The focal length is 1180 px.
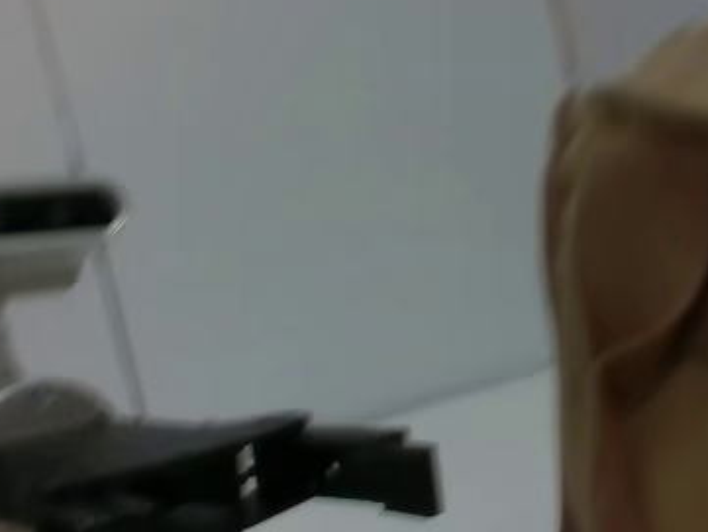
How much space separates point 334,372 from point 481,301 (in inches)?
5.15

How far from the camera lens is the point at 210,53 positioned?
86.3cm

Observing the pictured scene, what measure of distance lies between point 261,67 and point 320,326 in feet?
0.65

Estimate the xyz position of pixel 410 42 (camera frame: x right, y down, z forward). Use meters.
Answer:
(0.044, -0.173, 0.909)

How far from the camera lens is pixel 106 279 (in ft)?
2.79

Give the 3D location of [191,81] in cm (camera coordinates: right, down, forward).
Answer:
(-11.7, -13.3, 85.9)

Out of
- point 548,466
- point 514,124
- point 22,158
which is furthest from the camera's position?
point 514,124

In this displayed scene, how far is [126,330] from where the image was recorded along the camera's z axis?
855 millimetres

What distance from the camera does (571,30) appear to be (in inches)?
37.35

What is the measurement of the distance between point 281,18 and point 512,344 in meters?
0.31

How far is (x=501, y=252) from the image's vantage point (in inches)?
36.92

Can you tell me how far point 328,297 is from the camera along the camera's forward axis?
0.90m

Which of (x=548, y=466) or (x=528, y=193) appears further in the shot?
(x=528, y=193)

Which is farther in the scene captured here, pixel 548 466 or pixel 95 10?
pixel 95 10

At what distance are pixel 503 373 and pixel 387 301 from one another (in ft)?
0.37

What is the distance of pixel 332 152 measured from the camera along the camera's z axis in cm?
89.3

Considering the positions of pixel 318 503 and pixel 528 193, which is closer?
pixel 318 503

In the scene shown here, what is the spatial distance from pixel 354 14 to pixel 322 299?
21.7 cm

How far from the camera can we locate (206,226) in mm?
867

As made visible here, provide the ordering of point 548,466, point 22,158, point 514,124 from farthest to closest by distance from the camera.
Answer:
point 514,124 > point 22,158 > point 548,466

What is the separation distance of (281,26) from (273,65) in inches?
1.18

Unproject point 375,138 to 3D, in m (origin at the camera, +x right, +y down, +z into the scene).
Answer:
(0.016, -0.098, 0.903)

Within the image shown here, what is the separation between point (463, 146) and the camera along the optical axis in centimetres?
92.6
